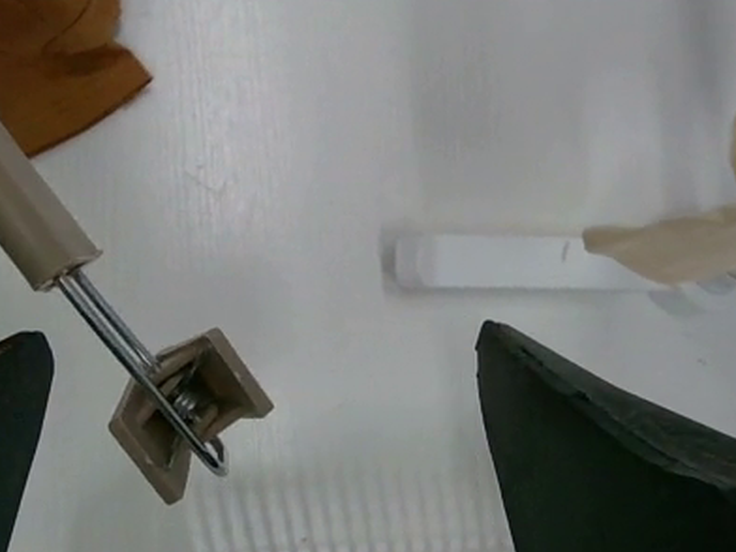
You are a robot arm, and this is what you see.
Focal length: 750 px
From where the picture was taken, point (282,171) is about 40.3 centimeters away.
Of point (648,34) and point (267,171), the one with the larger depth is point (648,34).
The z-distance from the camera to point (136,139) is 38.4 centimeters.
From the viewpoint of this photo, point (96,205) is 37.6 centimeters away.
